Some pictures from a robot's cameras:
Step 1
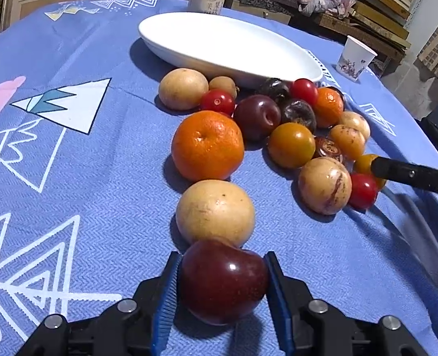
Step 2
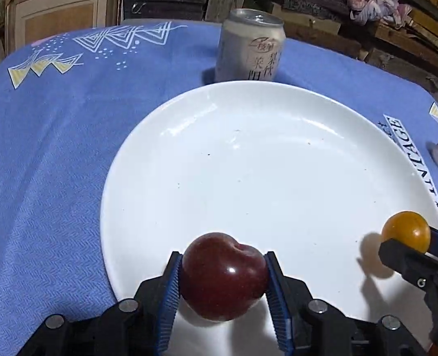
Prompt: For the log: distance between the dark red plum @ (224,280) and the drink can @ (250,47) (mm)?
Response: About 200mm

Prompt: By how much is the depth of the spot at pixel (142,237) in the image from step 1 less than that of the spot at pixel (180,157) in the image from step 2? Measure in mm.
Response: 42mm

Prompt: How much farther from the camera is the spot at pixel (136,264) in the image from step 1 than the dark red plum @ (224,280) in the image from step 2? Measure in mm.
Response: 33mm

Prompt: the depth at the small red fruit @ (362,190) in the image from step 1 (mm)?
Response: About 184mm

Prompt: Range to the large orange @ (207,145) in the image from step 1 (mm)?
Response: About 148mm

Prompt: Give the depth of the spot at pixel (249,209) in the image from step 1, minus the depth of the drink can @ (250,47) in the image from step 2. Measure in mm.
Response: -73mm

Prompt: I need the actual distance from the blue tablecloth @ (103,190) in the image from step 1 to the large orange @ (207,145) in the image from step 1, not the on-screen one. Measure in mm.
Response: About 72mm

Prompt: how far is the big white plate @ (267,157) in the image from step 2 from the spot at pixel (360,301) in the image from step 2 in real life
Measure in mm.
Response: About 131mm

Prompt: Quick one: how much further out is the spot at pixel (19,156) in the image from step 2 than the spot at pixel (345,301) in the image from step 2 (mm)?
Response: About 42mm

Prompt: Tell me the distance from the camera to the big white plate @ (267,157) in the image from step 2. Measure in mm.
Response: About 199mm

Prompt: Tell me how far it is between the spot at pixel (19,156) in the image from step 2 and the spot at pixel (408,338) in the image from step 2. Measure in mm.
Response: About 280mm

